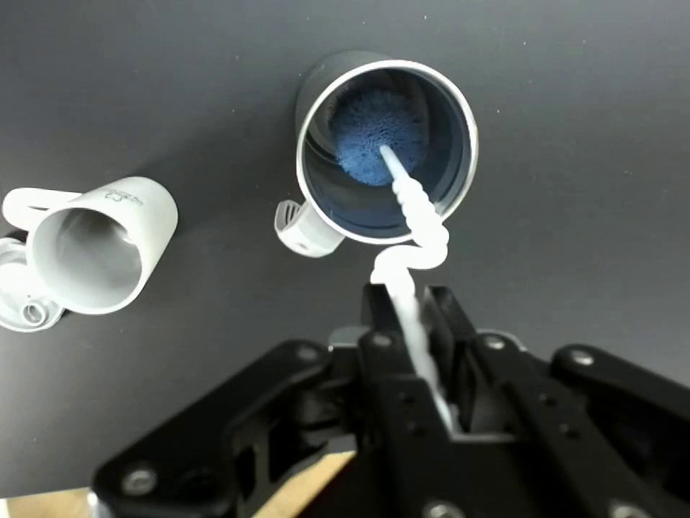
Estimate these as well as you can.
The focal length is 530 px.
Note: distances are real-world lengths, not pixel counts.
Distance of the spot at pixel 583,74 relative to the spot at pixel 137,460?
approx. 48.5 centimeters
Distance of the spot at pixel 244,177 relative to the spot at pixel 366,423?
approx. 39.3 centimeters
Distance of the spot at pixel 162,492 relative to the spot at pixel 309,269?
approx. 43.5 centimeters
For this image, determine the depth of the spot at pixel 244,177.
approx. 47.6 centimeters
